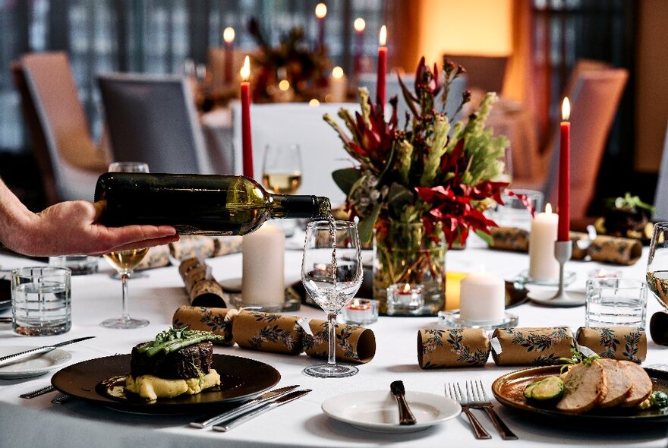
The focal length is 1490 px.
Q1. What depth does the camera see the black dinner plate seen at (117, 365) at, in m?
A1. 1.8 meters

Q2. Please tell me the depth of the wine glass seen at (126, 259) as seen from the camera. Give it in m.
A2. 2.2 meters

Q3. How far is the wine glass seen at (126, 259) away from the black dinner plate seen at (117, 365), in m?
A3. 0.4 meters

Q4. How far away from the viewer does the small white plate seen at (387, 410) sit, in m?
A4. 1.7 meters

Q5. Which object lies further away from the lens, the red taper candle seen at (564, 171) or the point at (202, 365)?
A5. the red taper candle seen at (564, 171)

